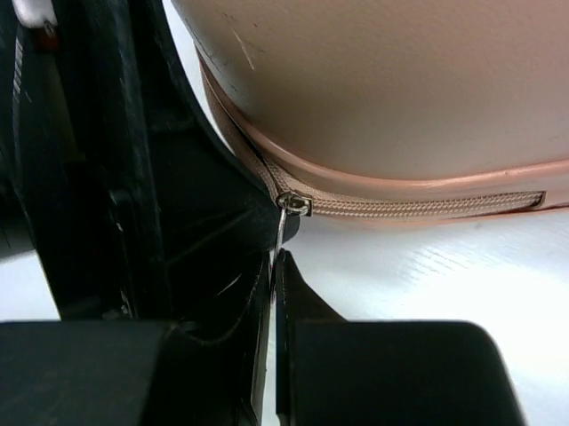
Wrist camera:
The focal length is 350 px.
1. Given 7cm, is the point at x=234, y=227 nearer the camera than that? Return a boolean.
false
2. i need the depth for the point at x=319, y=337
Around 3.6cm.
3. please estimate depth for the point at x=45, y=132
The depth is 8.0cm.
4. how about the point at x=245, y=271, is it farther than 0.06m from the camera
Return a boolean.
true
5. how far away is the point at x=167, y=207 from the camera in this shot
Roughly 10.3cm.
